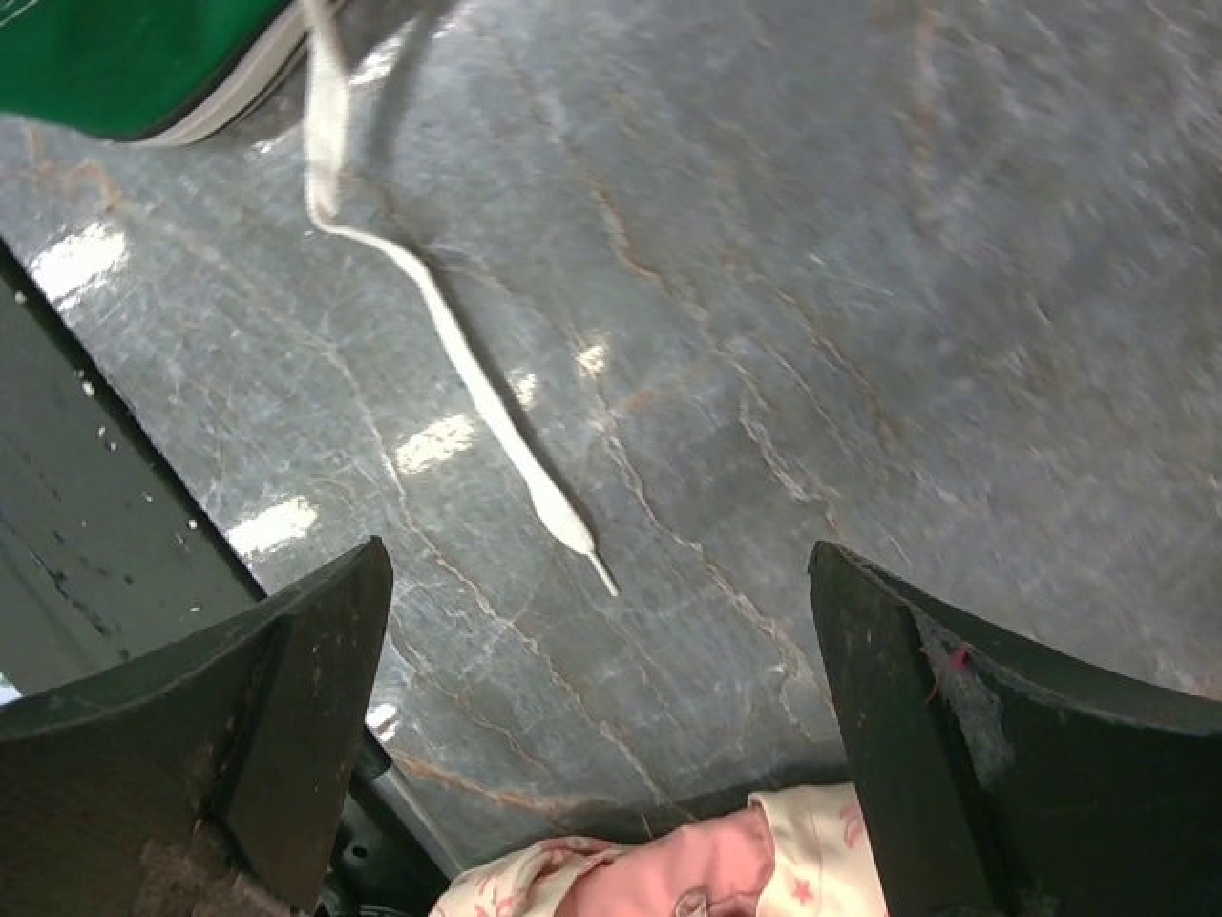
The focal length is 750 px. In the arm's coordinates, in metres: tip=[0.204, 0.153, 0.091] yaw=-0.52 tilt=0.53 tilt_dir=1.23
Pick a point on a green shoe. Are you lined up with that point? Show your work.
Green shoe: pixel (146, 71)
Going straight down, the gripper lands at: (626, 439)
Gap right in the image ≈ -0.106 m
Gap up in the image ≈ 0.096 m
Image right, in the arm's axes = (cos(yaw), sin(yaw)) = (cos(-0.52), sin(-0.52)) = (0.868, -0.497)
Image up, in the arm's axes = (-sin(yaw), cos(yaw)) = (0.497, 0.868)
Move = gap right * image right + gap up * image up = -0.106 * (0.868, -0.497) + 0.096 * (0.497, 0.868) = (-0.044, 0.136) m
Goal = tip + move = (0.204, 0.153) + (-0.044, 0.136) = (0.160, 0.289) m
Length of the move = sqrt((-0.044)^2 + 0.136^2) = 0.143 m
Lined up (within 0.02 m)? 0.143 >= 0.02, so no
